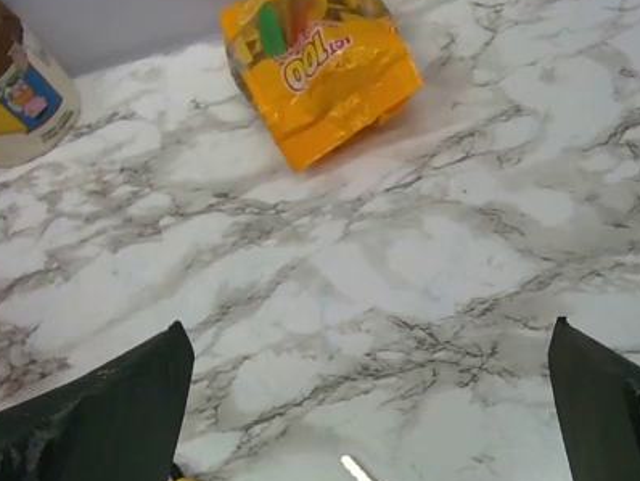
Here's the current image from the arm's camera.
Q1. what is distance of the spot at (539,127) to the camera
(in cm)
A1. 47.4 centimeters.

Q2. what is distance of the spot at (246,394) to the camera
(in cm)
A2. 44.9 centimeters.

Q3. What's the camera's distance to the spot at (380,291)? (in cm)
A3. 45.2 centimeters.

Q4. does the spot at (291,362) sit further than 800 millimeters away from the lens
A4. No.

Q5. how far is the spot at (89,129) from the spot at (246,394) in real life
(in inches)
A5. 13.5 inches.

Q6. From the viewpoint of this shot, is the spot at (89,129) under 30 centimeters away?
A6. No.

